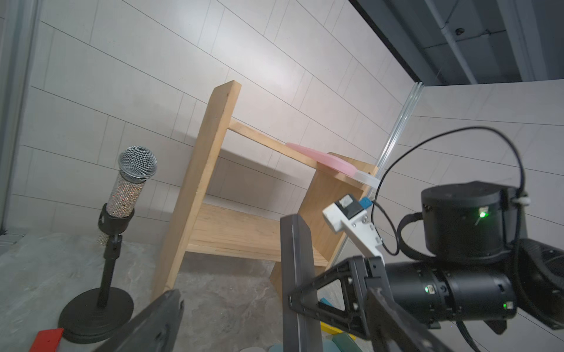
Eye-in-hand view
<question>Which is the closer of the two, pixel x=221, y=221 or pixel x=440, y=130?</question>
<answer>Pixel x=221, y=221 sits closer.</answer>
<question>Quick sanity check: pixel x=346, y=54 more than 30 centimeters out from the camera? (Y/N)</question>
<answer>Y.</answer>
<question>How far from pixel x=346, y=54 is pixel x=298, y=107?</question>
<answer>Close to 24.9 centimeters.</answer>
